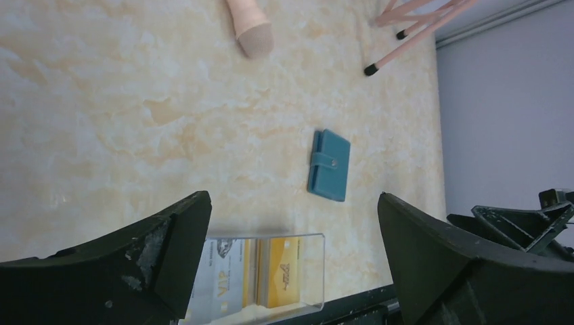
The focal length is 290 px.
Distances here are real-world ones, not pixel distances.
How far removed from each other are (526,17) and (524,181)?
44.2 centimetres

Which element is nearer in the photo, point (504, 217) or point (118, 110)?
point (118, 110)

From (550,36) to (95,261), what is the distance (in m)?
1.035

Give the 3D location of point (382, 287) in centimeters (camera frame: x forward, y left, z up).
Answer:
(58.9, -18.4, -25.3)

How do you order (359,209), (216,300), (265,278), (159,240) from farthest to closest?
1. (359,209)
2. (265,278)
3. (216,300)
4. (159,240)

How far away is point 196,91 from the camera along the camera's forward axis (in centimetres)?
34.3

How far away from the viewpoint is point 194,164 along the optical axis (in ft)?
1.093

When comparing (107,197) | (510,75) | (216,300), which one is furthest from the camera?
(510,75)

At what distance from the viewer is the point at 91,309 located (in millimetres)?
64

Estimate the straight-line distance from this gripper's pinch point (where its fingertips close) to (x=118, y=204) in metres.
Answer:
0.211

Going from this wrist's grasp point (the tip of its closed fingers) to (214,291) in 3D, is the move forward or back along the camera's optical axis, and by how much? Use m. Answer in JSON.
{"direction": "forward", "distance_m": 0.163}

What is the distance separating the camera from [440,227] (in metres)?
0.095

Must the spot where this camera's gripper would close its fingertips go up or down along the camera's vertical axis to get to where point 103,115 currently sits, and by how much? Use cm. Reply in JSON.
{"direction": "up", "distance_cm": 6.4}

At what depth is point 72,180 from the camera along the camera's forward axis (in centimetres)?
25.6

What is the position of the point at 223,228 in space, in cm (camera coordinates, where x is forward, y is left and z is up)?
(34.9, 8.2, -7.9)

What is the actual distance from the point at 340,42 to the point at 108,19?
393 millimetres

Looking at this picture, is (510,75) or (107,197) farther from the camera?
(510,75)

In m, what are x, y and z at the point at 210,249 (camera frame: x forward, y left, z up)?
(0.312, 0.087, -0.093)

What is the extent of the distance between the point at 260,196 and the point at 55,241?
0.216 m

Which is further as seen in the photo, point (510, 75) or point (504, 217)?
point (510, 75)

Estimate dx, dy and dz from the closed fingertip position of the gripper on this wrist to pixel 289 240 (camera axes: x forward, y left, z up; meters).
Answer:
(0.231, 0.003, -0.082)

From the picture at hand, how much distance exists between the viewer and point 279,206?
16.17 inches

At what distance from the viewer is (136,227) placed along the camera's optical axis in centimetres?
9.5

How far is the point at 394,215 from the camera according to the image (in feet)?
0.408

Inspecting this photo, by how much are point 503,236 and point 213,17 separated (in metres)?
0.496

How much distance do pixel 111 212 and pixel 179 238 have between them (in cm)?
20.9

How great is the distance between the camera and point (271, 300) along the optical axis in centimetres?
35.2
